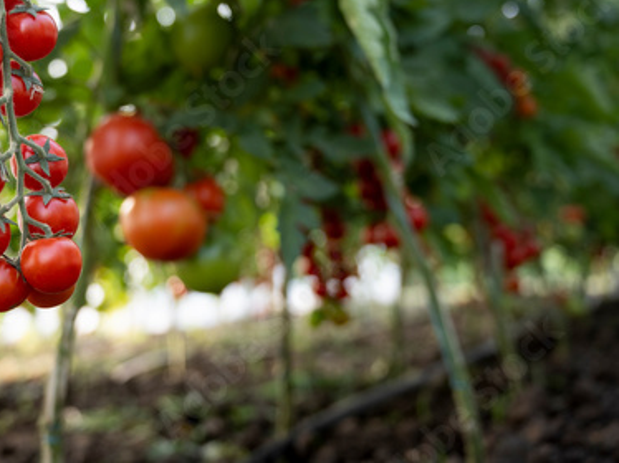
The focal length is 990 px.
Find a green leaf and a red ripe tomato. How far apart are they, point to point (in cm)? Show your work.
Green leaf: pixel (368, 12), depth ≈ 63.2 cm
Red ripe tomato: pixel (163, 224), depth ≈ 78.9 cm
Gap in the image plane ≈ 20.1 cm
Depth gap = 78.9 − 63.2 = 15.7 cm
Distance = √(gap in the image plane² + depth gap²) = √(20.1² + 15.7²) = 25.5 cm
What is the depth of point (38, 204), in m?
0.468
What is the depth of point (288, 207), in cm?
76.0
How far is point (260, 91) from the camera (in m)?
0.837
